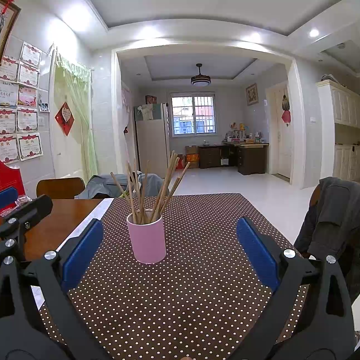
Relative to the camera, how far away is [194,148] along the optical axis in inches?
187.82

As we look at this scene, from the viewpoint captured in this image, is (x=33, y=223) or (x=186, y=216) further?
(x=186, y=216)

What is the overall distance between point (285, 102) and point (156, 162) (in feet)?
10.352

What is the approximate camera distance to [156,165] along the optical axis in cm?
383.5

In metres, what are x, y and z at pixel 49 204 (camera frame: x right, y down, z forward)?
(-0.110, 0.022, 0.114)

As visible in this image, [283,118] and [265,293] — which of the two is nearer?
[265,293]

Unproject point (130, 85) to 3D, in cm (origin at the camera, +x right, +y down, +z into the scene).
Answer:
(-107.7, -205.8, 324.4)

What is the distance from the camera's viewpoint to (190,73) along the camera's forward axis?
3.716 metres

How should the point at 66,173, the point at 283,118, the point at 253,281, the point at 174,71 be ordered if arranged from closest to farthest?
the point at 253,281
the point at 66,173
the point at 283,118
the point at 174,71

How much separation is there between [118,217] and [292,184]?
10.480 ft

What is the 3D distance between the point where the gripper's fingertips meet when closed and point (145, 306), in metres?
0.227

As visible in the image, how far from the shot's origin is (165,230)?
497mm

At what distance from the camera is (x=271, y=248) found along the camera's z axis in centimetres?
7.7

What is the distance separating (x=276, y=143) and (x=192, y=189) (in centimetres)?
220.0

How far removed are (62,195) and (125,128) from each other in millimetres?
2041

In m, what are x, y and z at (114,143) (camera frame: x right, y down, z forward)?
(-0.904, -0.501, 2.219)

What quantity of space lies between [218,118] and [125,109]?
293.2 centimetres

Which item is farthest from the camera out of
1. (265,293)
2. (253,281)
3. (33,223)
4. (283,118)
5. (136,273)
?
(283,118)

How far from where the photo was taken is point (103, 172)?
7.545 ft

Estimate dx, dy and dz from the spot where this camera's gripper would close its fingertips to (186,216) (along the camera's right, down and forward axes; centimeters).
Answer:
(2.9, 9.8, 45.2)

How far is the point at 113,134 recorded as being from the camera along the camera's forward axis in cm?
218.5

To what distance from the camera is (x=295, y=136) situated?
8.186ft

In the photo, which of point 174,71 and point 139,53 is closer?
point 139,53

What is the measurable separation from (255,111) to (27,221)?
471.4 centimetres

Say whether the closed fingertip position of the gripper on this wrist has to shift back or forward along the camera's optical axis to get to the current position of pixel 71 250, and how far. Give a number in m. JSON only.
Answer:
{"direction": "back", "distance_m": 0.061}

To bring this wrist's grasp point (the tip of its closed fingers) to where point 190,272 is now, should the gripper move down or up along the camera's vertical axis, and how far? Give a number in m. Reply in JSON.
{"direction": "down", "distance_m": 0.166}

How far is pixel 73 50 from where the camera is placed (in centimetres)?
132.3
